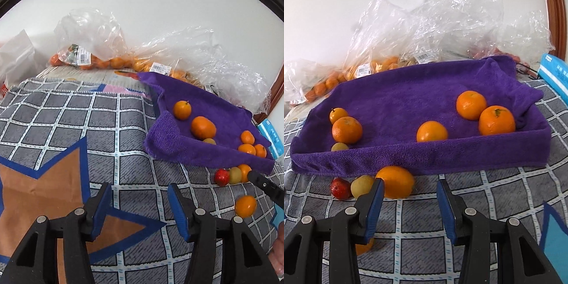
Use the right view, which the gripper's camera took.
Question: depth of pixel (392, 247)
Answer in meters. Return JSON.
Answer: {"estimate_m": 0.103}

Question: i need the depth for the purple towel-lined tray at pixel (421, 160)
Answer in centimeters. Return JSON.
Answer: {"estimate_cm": 13.6}

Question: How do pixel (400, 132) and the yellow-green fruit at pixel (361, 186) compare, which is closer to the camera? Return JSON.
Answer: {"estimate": "yellow-green fruit at pixel (361, 186)"}

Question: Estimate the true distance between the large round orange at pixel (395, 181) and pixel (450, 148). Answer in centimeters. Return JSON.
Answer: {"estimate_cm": 5.5}

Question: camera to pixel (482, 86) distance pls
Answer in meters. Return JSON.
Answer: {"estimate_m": 0.239}

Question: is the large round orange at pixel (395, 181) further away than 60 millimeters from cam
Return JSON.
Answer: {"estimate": true}

